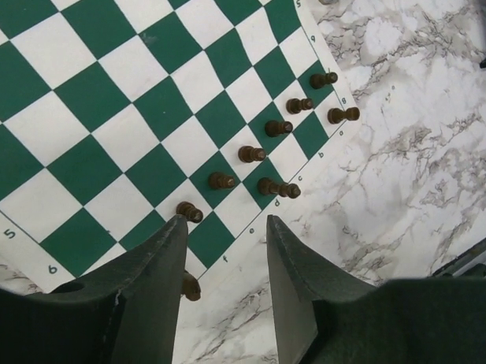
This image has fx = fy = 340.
Input: For the next grasp on the dark brown pawn at 187,206, shift left or shift right?
Output: That's left.
Input: how far do the fingers have to go forward to get to the dark brown pawn at 187,206
Output: 80 millimeters or so.
Input: Along the viewing direction, how far away is the board at 92,91?
Output: It's 240 millimeters away.
Input: how much do we shift the wrist sideways to center the fingers on the board at 92,91
Output: Around 98 millimeters left.
